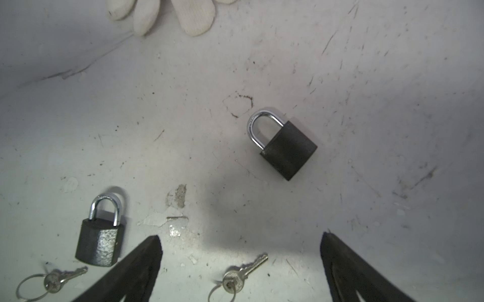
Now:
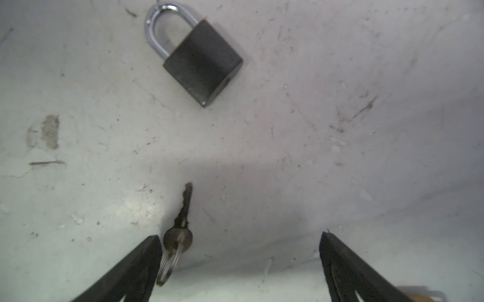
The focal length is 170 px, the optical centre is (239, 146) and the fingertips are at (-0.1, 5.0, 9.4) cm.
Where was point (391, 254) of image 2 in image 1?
out of view
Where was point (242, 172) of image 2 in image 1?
[317, 230]
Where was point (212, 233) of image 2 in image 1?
[294, 281]
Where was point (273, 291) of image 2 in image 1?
out of view
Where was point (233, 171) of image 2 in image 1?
[309, 229]
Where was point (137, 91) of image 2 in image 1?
[237, 167]
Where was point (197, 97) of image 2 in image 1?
[285, 174]
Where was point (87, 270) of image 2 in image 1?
[197, 301]
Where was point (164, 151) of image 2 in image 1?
[255, 211]
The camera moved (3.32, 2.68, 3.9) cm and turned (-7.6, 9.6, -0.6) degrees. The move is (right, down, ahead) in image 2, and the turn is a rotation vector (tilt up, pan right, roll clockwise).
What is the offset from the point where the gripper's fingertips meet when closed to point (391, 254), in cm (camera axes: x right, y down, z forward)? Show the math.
Same point in image 1: out of view, so can't triangulate
Estimated depth ~ 11.3 cm
Right of the camera ~ 10.1 cm
Down from the camera ~ 6.7 cm
Offset = (right, down, depth) - fingertips = (10.1, 6.7, 11.3) - (-0.1, 5.0, 9.4) = (10.2, 1.7, 1.9) cm
If I closed now, would that point be between the fingertips? no
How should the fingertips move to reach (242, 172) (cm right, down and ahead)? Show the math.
Same point in image 1: (317, 230)
Lens distortion: small
Without the rotation = (317, 230) rotated by (7.6, -9.6, 0.6) degrees = (281, 200)
Parallax in x = 281 - 242 = 39 px
Pixels from centre = 281 - 239 = 42 px
Depth = (focal length * move right - pixels from centre * move ahead) / parallax = (170 * 3.32 - 42 * 3.9) / 39 = (564.4 - 163.8) / 39 = 400.6 / 39 = 10.3 cm
Right of the camera = (x - centre x) * depth / focal length = (242 - 239) * 10.3 / 170 = 0.2 cm
Down from the camera = (y - centre y) * depth / focal length = (172 - 146) * 10.3 / 170 = 1.6 cm
Offset = (right, down, depth) - fingertips = (0.2, 1.6, 10.3) - (-0.1, 5.0, 9.4) = (0.3, -3.4, 0.9) cm
If I closed now, would that point be between the fingertips? no
